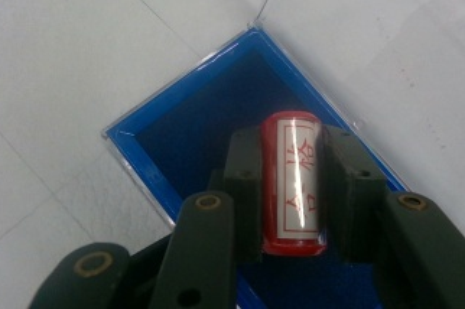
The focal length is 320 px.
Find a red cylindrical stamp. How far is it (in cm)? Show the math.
Position in the image: (290, 129)
Endpoints: (292, 111), (294, 254)
Size in the image = sqrt((294 - 292)**2 + (254 - 111)**2) = 143 px
Real size ~ 4.0 cm
Distance = focal length * real size / size in the image = 320 * 4.0 / 143 = 9.0 cm
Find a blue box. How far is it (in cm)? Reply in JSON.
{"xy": [246, 84], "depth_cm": 14.1}
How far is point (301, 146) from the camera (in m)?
0.09
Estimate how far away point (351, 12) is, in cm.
17.2
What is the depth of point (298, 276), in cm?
12.5
